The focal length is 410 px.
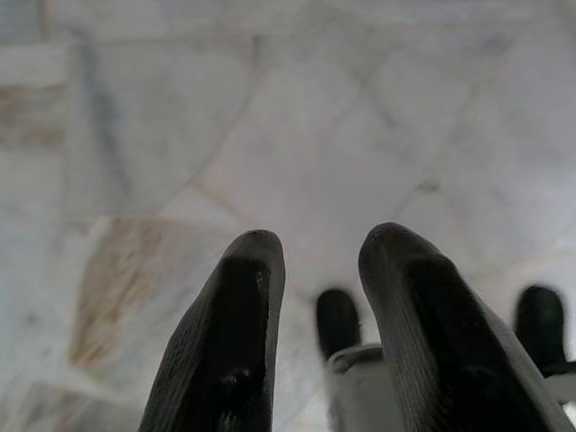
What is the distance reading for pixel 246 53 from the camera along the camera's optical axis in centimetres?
77.4

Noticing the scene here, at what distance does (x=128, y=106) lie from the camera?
0.820 metres

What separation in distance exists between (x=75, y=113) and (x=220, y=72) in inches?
12.38

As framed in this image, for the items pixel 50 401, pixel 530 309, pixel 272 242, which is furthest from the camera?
pixel 50 401

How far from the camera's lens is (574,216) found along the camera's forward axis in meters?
0.642

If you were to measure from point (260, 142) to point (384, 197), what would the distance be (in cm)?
23.4

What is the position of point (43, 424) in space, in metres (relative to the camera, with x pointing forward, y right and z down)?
(0.742, -0.434, 0.372)

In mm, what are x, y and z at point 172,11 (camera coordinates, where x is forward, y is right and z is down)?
(827, -230, -410)

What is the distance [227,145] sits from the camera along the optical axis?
0.739 m

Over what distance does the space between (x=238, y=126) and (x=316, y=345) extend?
40.4 cm

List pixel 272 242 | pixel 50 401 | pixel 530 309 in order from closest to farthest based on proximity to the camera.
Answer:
pixel 272 242 < pixel 530 309 < pixel 50 401

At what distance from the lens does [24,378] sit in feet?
2.485

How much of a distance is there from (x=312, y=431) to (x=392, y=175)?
44.1 cm

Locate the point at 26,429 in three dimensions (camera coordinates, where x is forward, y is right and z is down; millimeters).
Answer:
(747, -467, 382)

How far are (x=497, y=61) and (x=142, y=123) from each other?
65.5 centimetres

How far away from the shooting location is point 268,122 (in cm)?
72.8

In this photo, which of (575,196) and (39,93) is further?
(39,93)

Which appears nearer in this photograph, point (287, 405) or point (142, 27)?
point (287, 405)

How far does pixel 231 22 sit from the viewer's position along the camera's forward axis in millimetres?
797

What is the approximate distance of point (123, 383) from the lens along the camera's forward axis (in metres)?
0.721

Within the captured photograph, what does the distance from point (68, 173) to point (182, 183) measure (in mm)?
256

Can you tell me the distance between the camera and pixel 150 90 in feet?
2.674

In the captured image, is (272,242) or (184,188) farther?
(184,188)
